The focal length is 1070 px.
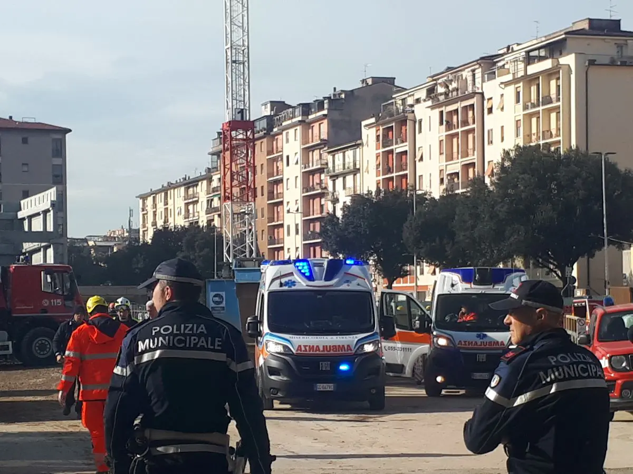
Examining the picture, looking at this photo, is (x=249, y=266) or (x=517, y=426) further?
(x=249, y=266)

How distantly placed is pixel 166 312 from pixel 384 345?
16693 millimetres

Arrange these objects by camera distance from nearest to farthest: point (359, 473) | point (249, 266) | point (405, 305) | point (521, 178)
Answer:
point (359, 473) → point (405, 305) → point (249, 266) → point (521, 178)

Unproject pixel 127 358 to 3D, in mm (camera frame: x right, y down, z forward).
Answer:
(-896, 579, 5094)

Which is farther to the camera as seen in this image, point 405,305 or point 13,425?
point 405,305

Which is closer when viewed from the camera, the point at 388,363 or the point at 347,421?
the point at 347,421

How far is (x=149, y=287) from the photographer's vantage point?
20.3 ft

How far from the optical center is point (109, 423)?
504cm

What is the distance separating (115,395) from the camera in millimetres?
5059

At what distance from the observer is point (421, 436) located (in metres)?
14.4

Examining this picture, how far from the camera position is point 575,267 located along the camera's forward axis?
77.1m

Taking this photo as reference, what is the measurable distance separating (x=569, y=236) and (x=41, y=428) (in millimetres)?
50074

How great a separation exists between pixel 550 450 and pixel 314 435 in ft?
34.5

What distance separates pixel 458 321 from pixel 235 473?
15.0 metres

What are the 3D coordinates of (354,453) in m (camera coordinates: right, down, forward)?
(0.45, 2.59, 12.83)

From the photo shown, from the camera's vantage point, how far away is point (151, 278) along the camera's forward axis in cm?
570

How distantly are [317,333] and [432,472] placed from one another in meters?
6.58

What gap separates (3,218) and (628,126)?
60.3 metres

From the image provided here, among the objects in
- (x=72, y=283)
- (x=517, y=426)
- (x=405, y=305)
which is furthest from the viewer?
(x=72, y=283)

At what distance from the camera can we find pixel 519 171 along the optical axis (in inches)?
2482

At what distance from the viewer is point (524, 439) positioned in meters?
4.45

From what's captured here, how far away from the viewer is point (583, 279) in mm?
77250

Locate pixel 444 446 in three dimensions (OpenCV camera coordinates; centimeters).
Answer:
(160, 261, 1336)
